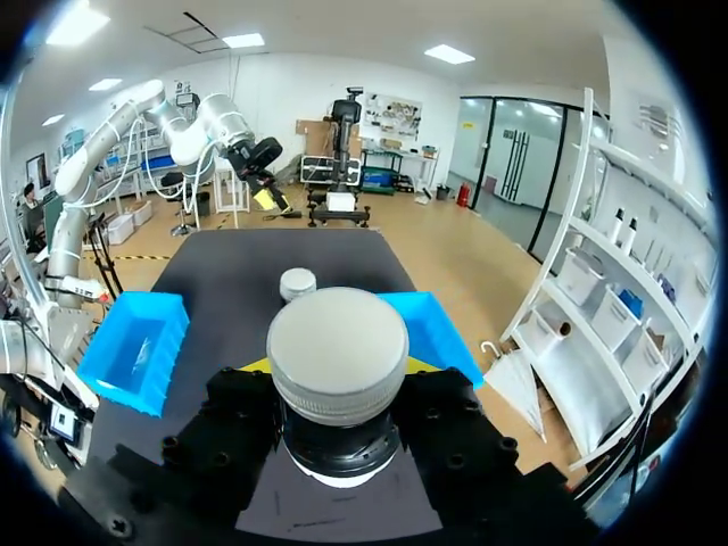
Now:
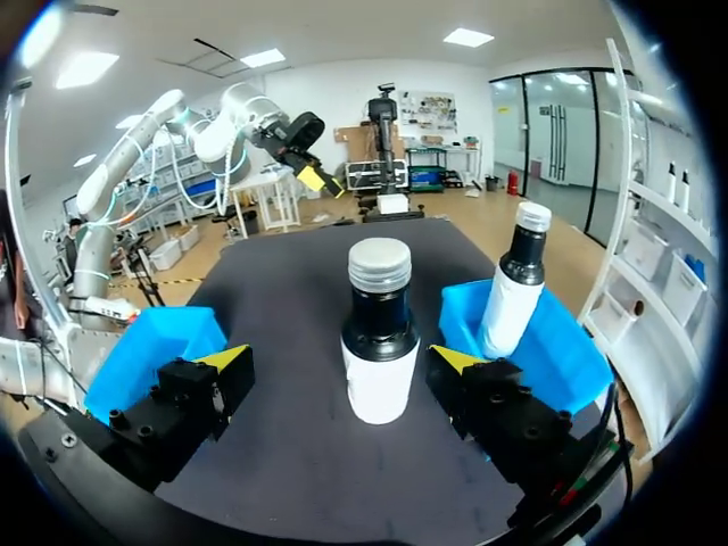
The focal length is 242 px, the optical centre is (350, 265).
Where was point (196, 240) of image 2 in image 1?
[148, 216]
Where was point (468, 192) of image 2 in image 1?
[417, 198]
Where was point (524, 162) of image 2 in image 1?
[478, 178]
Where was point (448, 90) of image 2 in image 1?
[417, 98]
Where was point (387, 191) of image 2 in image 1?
[337, 189]
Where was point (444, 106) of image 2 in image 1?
[409, 113]
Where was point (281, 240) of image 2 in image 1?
[234, 236]
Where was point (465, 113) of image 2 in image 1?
[429, 122]
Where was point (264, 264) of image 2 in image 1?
[219, 258]
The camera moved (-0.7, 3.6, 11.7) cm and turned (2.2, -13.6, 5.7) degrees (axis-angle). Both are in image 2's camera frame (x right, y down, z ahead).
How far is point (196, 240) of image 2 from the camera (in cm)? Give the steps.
Match in image 1: (148, 216)
Lens distortion: too large to triangulate
Depth ~ 283.1 cm
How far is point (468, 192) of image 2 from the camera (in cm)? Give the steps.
Match in image 1: (417, 198)
Lens distortion: too large to triangulate
Depth ~ 348.6 cm
